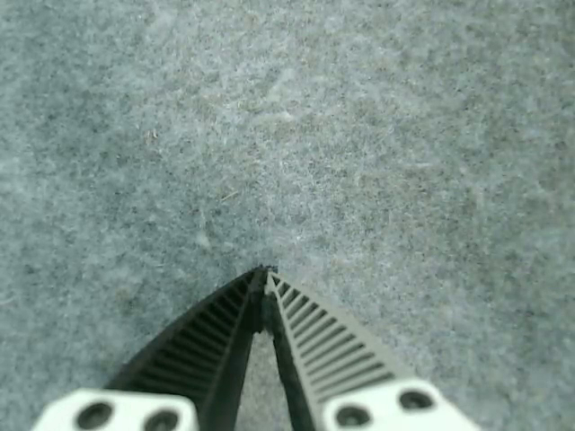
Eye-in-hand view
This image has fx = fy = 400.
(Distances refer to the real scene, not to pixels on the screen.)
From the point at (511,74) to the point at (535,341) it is 9 cm.
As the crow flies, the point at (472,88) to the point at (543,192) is 4 cm.
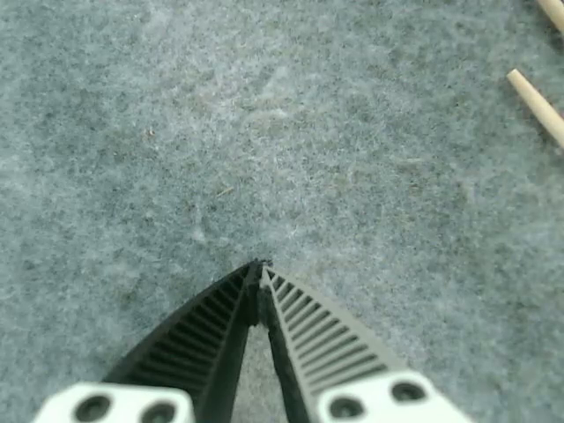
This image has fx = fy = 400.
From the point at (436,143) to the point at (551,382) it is 9 cm.
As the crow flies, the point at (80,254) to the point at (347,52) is 12 cm.
